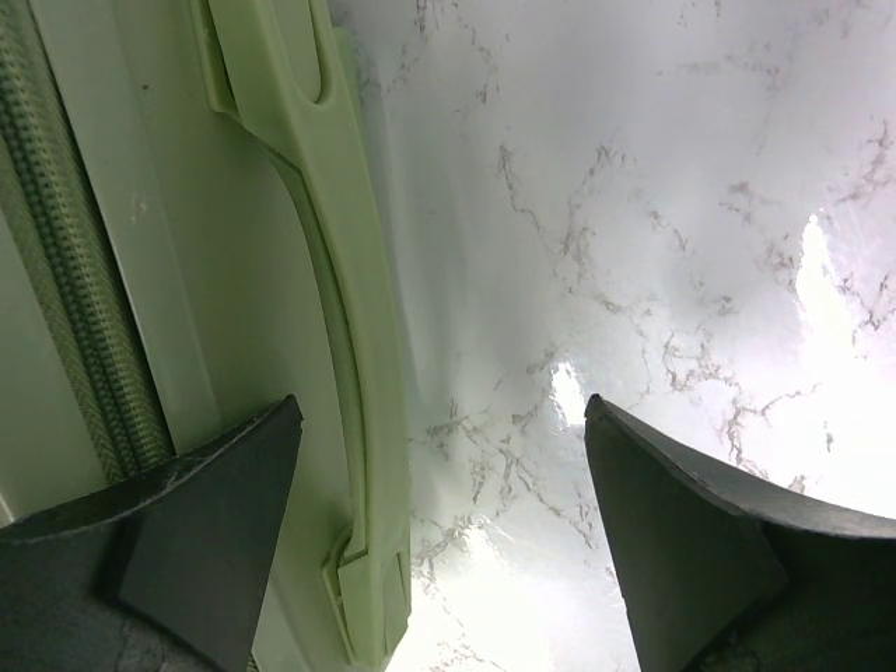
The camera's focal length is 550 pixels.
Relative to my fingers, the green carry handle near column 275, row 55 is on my left.
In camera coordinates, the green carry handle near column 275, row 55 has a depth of 11 cm.
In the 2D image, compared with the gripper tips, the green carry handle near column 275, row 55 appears higher.
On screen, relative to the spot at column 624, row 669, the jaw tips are higher.
